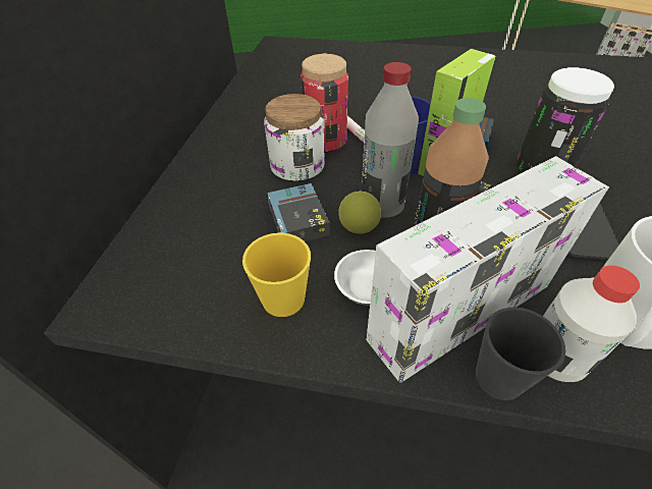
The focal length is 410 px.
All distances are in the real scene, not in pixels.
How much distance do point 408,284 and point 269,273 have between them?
0.698ft

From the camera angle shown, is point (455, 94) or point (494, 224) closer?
point (494, 224)

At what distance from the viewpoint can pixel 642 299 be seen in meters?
0.40

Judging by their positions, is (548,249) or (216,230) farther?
(216,230)

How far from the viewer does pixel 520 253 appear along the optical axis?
36.3 cm

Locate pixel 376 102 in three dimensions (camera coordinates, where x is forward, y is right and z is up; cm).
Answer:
(48.4, 5.9, 16.7)

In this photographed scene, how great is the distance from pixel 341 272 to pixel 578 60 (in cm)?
81.4

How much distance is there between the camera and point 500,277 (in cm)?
37.7

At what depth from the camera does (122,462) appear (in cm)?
108.1

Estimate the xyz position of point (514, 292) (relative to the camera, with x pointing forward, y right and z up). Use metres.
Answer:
(0.435, 0.200, -0.051)

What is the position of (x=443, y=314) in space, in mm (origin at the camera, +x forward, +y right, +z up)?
(356, 102, -60)

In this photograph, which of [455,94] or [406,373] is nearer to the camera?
[406,373]

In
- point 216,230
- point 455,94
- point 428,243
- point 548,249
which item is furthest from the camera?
point 216,230

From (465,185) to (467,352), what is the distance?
180 mm

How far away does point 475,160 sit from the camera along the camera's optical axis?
17.05 inches

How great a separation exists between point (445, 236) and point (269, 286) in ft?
0.59

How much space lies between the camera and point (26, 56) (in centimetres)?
50.7

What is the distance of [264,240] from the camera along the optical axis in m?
0.46

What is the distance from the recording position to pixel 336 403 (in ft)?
3.85

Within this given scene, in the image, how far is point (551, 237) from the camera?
0.38m

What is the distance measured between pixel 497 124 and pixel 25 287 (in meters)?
0.79

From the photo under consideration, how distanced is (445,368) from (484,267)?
0.14m

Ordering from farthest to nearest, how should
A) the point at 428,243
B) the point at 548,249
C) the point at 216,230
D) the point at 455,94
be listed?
the point at 216,230, the point at 455,94, the point at 548,249, the point at 428,243
